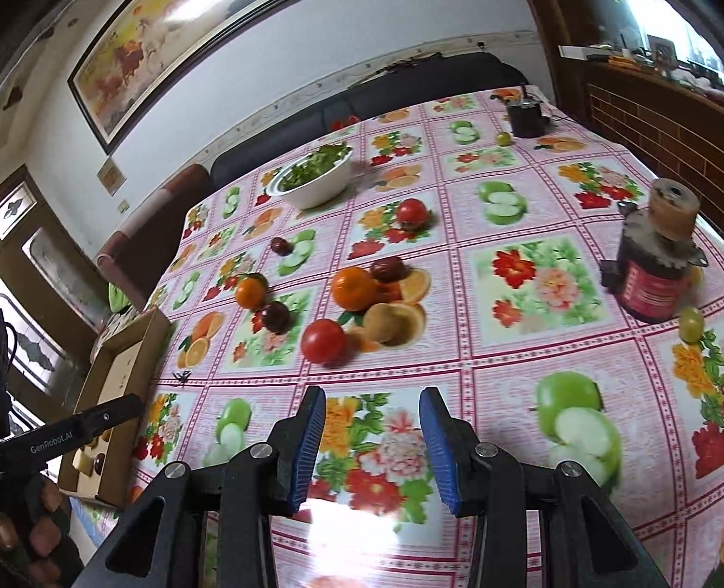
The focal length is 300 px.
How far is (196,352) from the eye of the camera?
31.3 cm

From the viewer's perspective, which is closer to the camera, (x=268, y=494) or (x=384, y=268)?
(x=268, y=494)

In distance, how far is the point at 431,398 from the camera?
10.2 cm

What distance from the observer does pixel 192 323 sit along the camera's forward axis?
368 mm

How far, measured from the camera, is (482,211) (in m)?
0.278

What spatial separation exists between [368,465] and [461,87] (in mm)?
1564

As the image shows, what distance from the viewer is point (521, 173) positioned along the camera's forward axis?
0.294 m

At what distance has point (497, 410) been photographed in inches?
5.70

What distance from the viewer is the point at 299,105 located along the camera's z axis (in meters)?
1.480

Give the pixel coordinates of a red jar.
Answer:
(656,271)

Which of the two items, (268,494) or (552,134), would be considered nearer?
(268,494)

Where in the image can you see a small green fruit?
(690,323)

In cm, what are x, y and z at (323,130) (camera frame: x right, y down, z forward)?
(-20.1, -84.5, 136.1)

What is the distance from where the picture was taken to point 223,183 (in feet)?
5.194

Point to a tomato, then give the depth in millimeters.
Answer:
(323, 340), 209 millimeters

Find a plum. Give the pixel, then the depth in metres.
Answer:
(275, 316), 0.266 metres

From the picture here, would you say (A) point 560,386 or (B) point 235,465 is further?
(A) point 560,386

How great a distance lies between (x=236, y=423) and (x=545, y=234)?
0.308 metres

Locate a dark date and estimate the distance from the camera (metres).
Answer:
(388, 270), 0.254 metres

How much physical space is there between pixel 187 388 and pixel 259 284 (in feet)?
0.468

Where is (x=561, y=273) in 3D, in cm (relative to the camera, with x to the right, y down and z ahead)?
(15.1, -1.9, 18.9)

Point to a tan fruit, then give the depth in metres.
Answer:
(386, 320), 0.206 metres

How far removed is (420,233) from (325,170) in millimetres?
212
